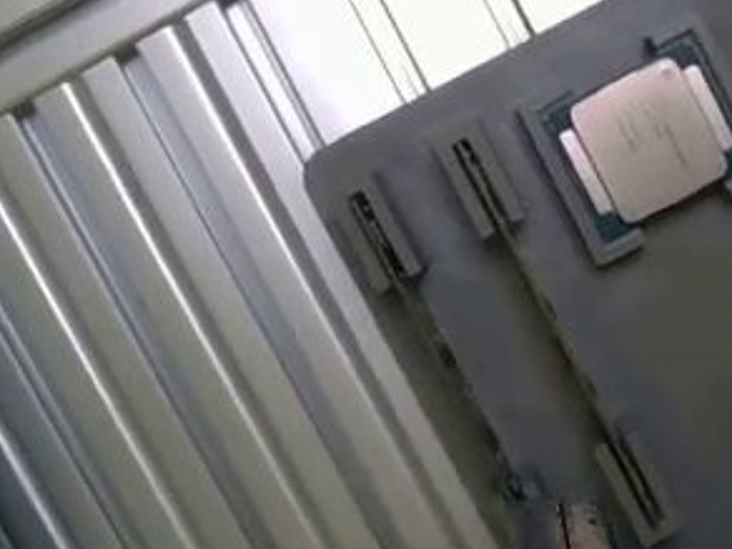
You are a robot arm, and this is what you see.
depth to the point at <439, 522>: 13.5 inches
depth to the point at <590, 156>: 12.0 inches
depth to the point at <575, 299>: 12.6 inches
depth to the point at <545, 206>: 12.6 inches
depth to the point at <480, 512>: 13.4 inches
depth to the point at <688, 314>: 12.5 inches
